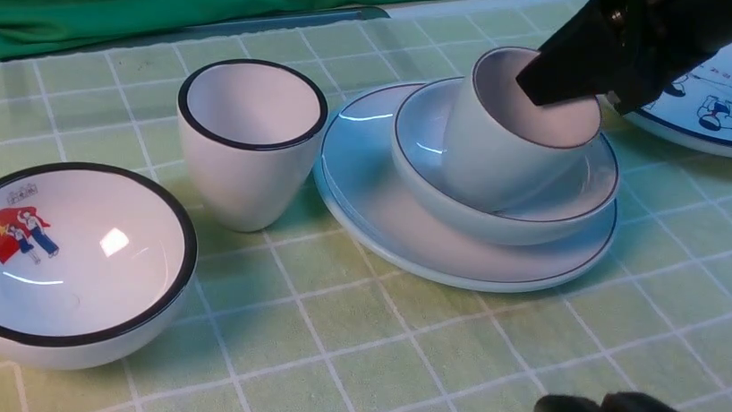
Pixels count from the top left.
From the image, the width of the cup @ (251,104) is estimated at 69 mm.
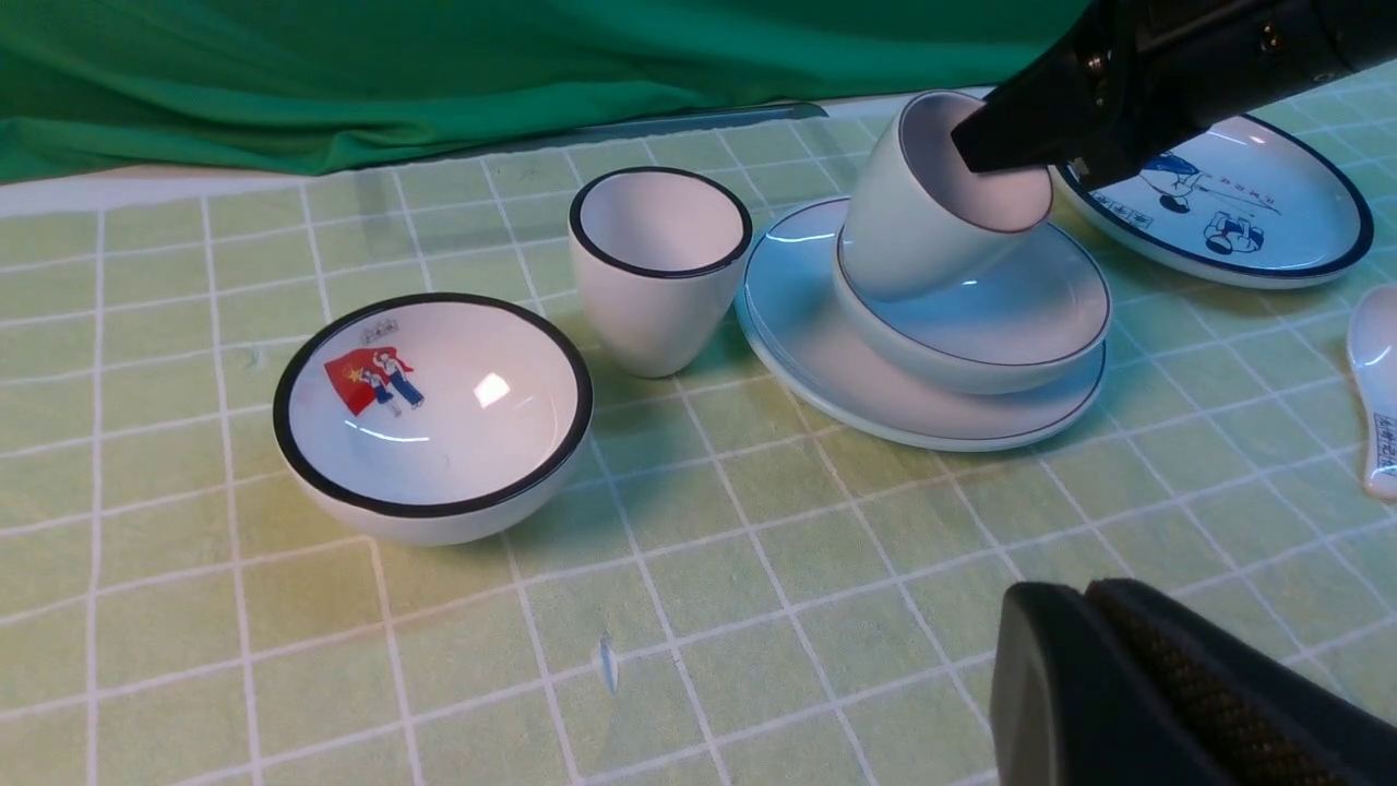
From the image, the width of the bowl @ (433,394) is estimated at 110 mm.
